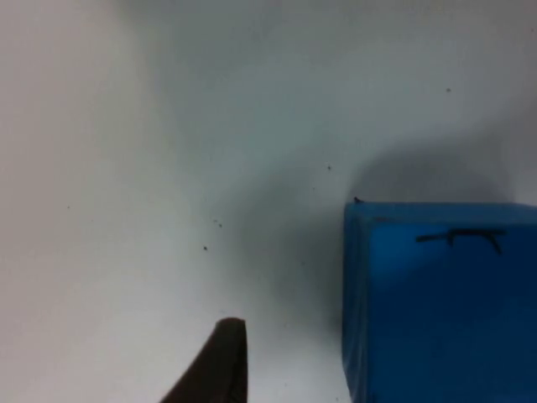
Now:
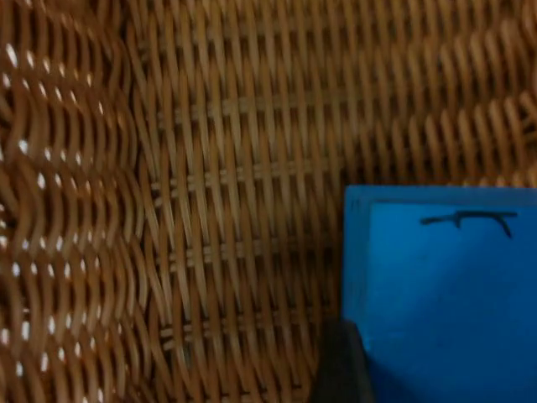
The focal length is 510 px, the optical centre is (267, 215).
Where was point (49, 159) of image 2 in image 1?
out of view
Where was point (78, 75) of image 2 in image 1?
out of view
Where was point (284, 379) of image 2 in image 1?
out of view
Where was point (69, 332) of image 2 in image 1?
out of view
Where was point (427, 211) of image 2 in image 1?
moved
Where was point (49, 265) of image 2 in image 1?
out of view
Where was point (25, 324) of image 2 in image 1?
out of view
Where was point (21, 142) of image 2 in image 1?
out of view
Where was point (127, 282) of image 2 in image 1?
out of view
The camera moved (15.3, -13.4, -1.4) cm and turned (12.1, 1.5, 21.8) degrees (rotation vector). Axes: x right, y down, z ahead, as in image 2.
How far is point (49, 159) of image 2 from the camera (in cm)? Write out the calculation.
In image 1: out of view, so can't triangulate
Depth ≈ 13.4 cm
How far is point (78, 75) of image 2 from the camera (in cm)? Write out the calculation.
In image 1: out of view, so can't triangulate
Depth ≈ 15.1 cm
